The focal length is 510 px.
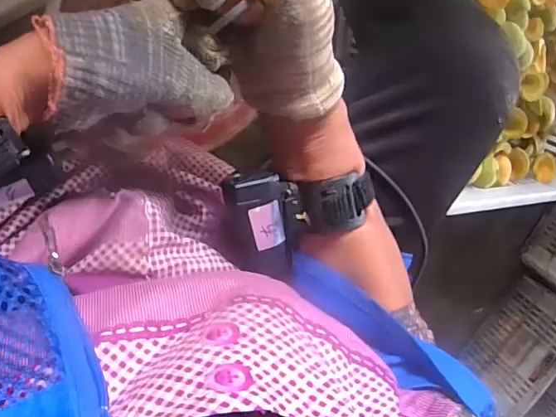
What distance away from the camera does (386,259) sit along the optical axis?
345 millimetres

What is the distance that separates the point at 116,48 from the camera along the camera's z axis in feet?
0.791

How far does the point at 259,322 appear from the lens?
21.6 cm

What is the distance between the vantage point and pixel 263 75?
0.289m

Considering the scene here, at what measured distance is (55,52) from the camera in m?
0.223

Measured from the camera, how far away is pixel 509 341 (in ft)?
4.200
